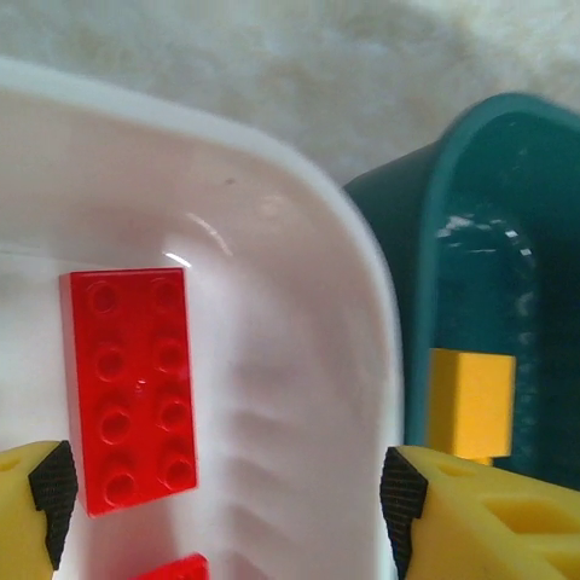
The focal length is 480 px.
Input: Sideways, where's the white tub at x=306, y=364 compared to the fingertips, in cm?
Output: right by 2.0 cm
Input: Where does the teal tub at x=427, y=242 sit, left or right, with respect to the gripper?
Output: right
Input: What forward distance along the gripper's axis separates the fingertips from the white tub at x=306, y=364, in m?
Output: 0.033 m
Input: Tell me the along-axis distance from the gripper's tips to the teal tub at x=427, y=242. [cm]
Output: 4.0 cm
